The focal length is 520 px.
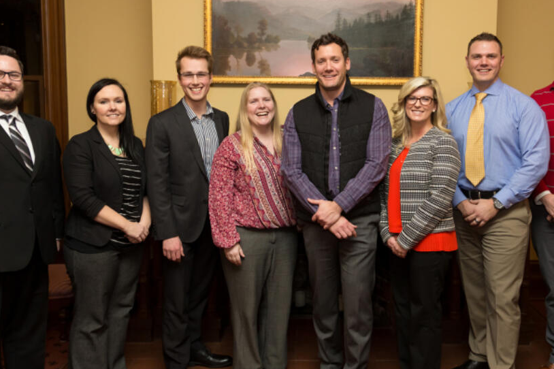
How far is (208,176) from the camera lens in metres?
2.86

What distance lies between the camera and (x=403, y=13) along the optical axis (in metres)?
3.92

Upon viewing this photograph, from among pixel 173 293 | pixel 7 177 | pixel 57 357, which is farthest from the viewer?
pixel 57 357

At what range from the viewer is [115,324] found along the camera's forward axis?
2.90 m

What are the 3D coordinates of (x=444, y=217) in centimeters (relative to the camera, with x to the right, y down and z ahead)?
(81, 16, 250)

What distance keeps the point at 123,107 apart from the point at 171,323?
3.87 feet

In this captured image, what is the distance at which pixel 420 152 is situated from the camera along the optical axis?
8.18 feet

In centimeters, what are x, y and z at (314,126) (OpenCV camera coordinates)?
(19, -29, 261)

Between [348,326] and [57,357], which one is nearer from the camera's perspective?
[348,326]

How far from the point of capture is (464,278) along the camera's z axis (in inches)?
115

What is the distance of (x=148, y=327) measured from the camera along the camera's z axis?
3.61 m

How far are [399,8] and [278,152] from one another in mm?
1905

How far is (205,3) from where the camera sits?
3944mm

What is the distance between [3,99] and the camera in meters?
2.47

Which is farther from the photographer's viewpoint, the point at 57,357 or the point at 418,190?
the point at 57,357

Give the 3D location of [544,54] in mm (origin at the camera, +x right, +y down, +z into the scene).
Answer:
(2197, -1066, 4166)

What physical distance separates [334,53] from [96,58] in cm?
260

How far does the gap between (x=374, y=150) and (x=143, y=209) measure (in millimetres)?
1254

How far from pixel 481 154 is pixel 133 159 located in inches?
70.6

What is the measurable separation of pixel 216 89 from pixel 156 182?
1.54m

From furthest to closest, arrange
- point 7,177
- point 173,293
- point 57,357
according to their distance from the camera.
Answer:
point 57,357 → point 173,293 → point 7,177

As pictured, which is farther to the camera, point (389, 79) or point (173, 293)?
point (389, 79)

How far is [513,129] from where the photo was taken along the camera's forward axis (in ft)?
8.49
